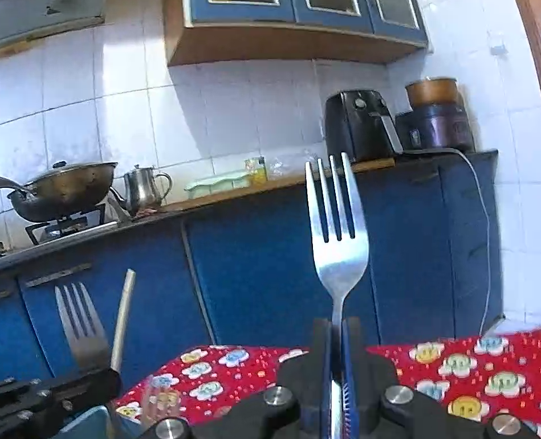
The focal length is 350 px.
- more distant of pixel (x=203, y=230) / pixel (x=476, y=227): pixel (x=476, y=227)
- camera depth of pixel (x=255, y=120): 133.7 cm
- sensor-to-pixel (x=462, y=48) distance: 122.9 cm
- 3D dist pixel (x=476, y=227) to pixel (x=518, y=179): 28.8 cm
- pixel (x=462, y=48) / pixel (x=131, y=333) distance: 158.9 cm
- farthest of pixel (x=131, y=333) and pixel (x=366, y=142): pixel (x=366, y=142)
